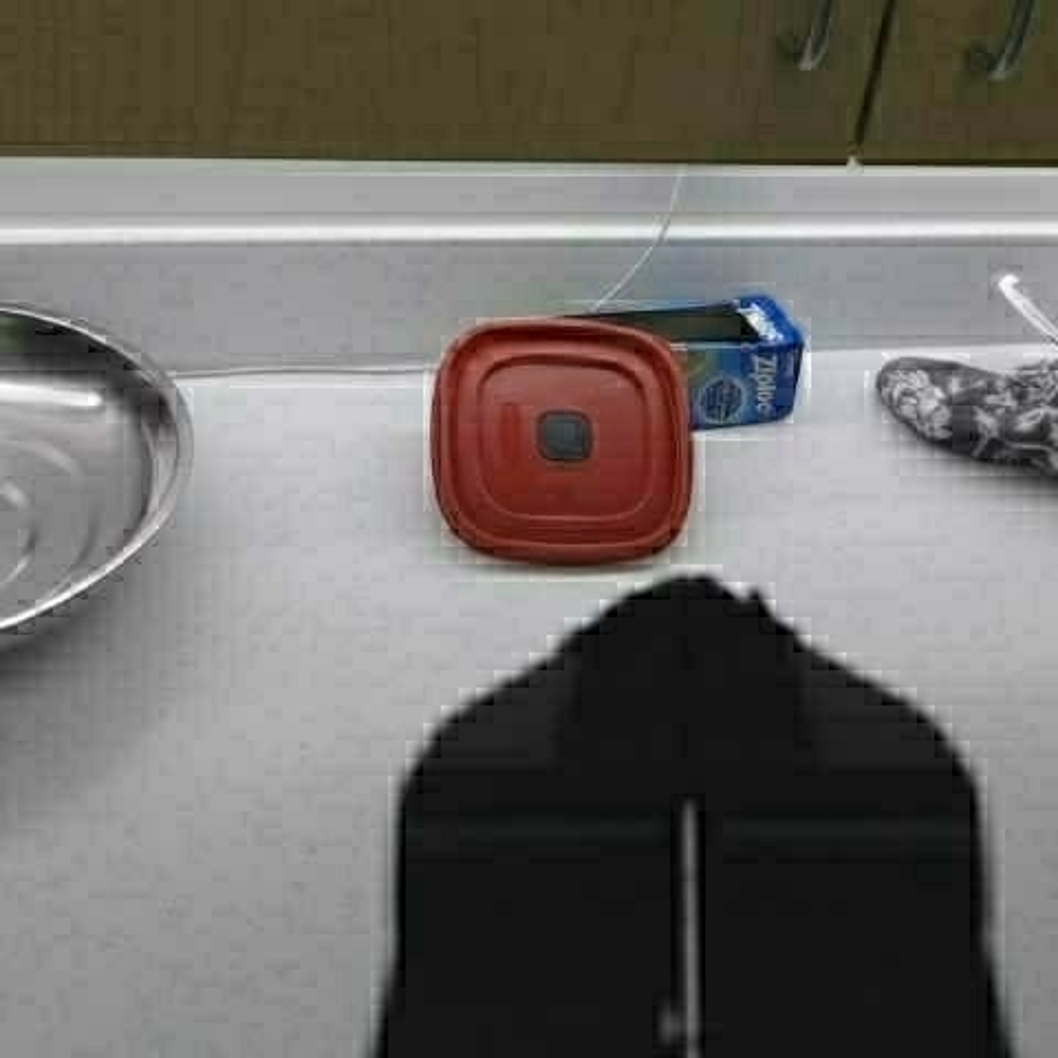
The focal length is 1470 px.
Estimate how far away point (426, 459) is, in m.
0.812
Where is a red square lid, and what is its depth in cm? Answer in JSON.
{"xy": [560, 417], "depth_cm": 79.0}
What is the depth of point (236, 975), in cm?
55.3
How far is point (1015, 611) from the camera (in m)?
0.787
